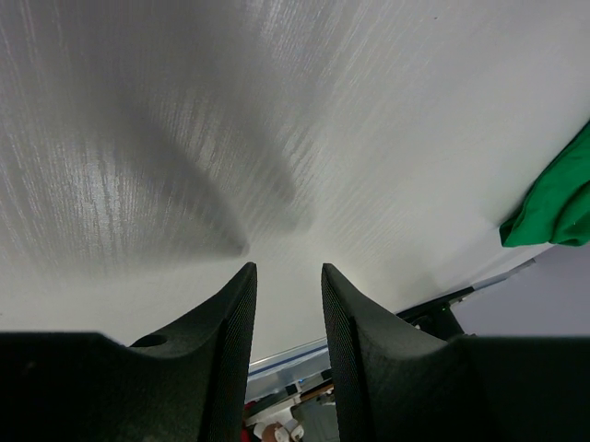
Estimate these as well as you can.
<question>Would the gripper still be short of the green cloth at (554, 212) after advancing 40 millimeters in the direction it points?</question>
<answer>Yes.</answer>
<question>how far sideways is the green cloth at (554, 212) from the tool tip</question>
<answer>Right by 18.2 centimeters.</answer>
